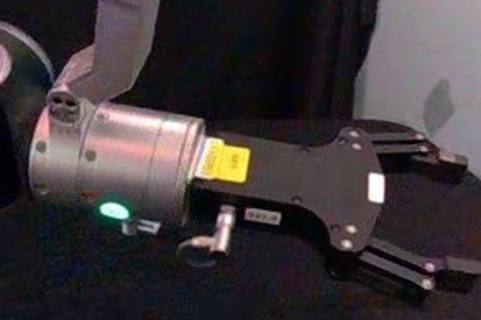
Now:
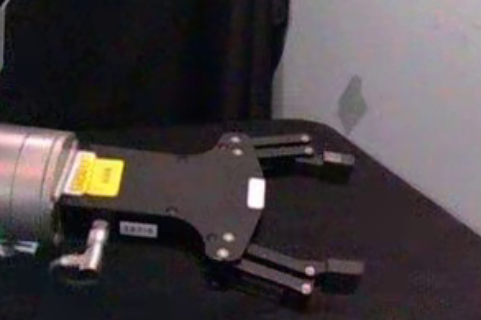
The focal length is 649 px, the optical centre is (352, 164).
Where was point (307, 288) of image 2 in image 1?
[428, 283]
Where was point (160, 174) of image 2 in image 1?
[284, 164]
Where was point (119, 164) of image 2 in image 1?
[245, 152]
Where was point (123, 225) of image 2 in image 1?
[249, 211]
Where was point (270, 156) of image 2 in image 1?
[387, 152]
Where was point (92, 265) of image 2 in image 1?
[222, 247]
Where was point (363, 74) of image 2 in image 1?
[452, 77]
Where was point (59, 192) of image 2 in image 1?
[192, 176]
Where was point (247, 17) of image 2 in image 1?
[336, 16]
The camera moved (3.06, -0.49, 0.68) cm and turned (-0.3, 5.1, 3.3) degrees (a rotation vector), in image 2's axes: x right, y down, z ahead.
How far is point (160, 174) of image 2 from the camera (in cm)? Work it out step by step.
Same point in image 1: (284, 164)
Lens distortion: small
With the camera's turn undone = (284, 164) rotated by (0.3, -5.1, -3.3) degrees = (225, 166)
Shift in x = 225 − 160 = 65 px
Pixels from centre = 225 − 352 = -127 px
Depth = (focal length × move right − pixels from centre × move ahead) ÷ shift = (649 × 3.06 − (-127) × 0.68) ÷ 65 = (1985.94 − (-86.36)) ÷ 65 = 2072.3 ÷ 65 = 31.9 cm
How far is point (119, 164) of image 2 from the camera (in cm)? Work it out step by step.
Same point in image 1: (245, 152)
Lens distortion: small
With the camera's turn undone = (245, 152) rotated by (0.3, -5.1, -3.3) degrees = (184, 156)
Shift in x = 184 − 119 = 65 px
Pixels from centre = 184 − 352 = -168 px
Depth = (focal length × move right − pixels from centre × move ahead) ÷ shift = (649 × 3.06 − (-168) × 0.68) ÷ 65 = (1985.94 − (-114.24)) ÷ 65 = 2100.18 ÷ 65 = 32.3 cm
